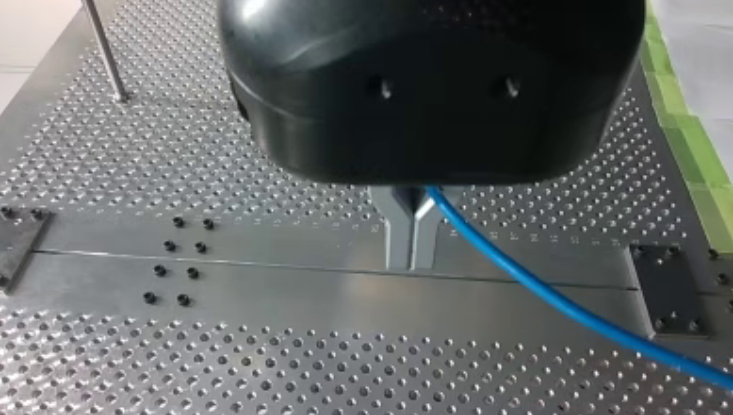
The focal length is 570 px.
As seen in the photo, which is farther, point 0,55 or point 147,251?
point 0,55

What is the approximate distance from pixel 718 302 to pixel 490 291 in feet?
0.685

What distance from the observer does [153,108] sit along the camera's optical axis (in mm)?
698

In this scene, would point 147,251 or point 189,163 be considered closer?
point 147,251

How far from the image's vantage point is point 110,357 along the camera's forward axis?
476 millimetres

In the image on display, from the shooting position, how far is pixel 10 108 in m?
0.693

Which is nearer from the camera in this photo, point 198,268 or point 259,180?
point 198,268

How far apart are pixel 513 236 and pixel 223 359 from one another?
0.300 metres

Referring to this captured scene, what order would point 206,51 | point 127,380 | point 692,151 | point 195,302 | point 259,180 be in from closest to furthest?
point 127,380
point 195,302
point 259,180
point 692,151
point 206,51

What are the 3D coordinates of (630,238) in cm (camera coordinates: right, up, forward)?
(26.4, -3.1, 57.4)

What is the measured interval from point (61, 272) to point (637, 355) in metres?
0.522

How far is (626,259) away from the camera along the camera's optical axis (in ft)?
1.821

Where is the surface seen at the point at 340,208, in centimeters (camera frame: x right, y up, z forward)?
(-2.7, -0.1, 59.6)

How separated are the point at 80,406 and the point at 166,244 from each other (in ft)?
0.544

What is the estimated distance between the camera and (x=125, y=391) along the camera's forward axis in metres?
0.456

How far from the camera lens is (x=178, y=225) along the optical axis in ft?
1.881

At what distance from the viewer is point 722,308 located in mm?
520

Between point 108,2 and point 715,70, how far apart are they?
86.1 cm

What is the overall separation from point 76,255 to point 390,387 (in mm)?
324

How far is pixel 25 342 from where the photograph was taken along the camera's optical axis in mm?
485

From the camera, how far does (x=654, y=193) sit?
2.022 ft

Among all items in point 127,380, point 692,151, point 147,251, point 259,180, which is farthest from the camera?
point 692,151

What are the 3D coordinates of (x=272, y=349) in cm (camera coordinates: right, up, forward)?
(-8.0, -12.1, 48.4)
